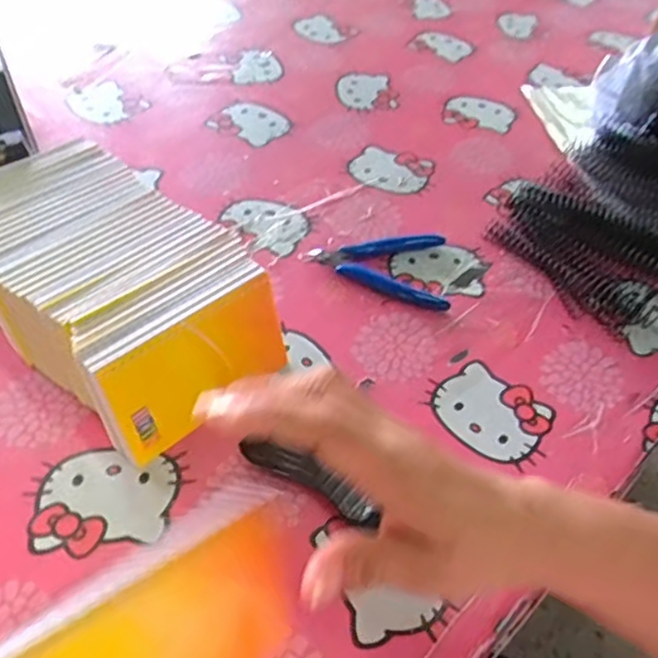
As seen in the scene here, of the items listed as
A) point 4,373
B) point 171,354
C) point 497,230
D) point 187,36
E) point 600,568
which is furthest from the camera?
point 187,36

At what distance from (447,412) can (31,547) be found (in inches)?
11.07

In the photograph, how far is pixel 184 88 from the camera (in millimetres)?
726

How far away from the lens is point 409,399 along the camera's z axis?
1.554 ft

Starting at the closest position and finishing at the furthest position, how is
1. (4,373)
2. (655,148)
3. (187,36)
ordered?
(4,373) → (655,148) → (187,36)

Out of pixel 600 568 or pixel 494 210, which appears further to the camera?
pixel 494 210

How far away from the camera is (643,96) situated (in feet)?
2.31

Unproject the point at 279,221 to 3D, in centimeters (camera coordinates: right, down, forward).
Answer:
(-4.4, -9.6, 58.5)

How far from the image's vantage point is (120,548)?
0.39 metres

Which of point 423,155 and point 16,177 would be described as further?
point 423,155

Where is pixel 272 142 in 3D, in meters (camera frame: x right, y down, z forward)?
(-0.058, -0.191, 0.667)

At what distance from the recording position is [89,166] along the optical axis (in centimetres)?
49.2

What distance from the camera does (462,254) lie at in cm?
57.8

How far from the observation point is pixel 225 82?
74.2 centimetres

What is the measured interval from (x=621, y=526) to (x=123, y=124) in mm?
590

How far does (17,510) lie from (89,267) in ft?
0.52

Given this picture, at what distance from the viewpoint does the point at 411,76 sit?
0.79 metres

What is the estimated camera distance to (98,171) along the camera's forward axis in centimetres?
49.0

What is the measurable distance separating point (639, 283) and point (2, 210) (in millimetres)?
512

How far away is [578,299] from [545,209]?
4.21 inches

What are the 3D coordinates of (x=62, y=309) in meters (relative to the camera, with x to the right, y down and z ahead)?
(-0.164, -0.012, 0.402)

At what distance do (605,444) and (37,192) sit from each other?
443 millimetres
